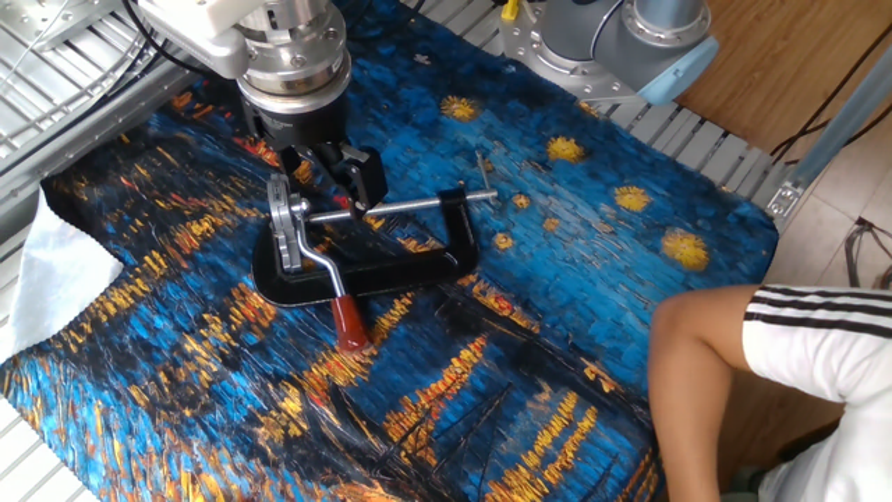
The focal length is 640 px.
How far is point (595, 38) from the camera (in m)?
0.907
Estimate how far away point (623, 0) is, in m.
0.882
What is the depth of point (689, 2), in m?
0.767
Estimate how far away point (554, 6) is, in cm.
93.5
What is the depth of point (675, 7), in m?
0.777
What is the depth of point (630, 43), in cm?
85.3
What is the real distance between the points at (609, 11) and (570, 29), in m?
0.066
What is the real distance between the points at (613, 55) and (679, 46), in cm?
9.9
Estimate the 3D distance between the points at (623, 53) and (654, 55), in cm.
5.0
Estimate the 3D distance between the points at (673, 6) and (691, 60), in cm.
8.9
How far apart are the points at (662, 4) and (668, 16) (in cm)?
1.7
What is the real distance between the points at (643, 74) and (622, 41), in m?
0.053
